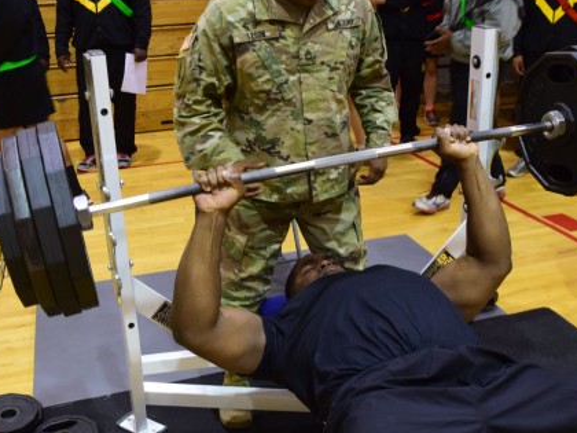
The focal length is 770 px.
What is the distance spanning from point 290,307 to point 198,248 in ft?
1.13

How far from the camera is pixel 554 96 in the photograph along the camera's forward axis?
91.6 inches

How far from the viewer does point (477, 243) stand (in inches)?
85.3

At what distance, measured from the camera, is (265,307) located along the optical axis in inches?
103

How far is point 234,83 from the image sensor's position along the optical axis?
7.87ft

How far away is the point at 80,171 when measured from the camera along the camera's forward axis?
5.43m

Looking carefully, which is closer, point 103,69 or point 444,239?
point 103,69

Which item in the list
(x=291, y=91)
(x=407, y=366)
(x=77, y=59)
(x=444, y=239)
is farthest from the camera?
(x=77, y=59)

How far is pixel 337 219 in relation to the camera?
256cm

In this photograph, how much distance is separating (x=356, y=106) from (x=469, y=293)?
83 cm

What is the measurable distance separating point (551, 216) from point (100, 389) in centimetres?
282

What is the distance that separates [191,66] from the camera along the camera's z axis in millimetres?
2335

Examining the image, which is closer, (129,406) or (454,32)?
(129,406)

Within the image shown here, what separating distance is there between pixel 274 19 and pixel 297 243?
139 cm

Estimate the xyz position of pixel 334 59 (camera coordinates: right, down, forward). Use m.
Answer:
(0.14, -0.48, 2.39)

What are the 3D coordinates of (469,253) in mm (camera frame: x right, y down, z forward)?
(523, 107, 2200)

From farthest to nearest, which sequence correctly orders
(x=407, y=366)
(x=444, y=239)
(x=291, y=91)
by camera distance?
(x=444, y=239) → (x=291, y=91) → (x=407, y=366)

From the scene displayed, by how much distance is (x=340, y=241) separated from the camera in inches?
101

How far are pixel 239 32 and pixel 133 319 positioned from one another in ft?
3.04

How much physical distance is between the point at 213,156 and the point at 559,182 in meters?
1.07

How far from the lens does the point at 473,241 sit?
2172mm

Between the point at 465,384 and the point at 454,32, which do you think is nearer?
the point at 465,384

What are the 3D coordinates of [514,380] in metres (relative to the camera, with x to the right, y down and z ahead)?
(0.54, 0.39, 1.81)
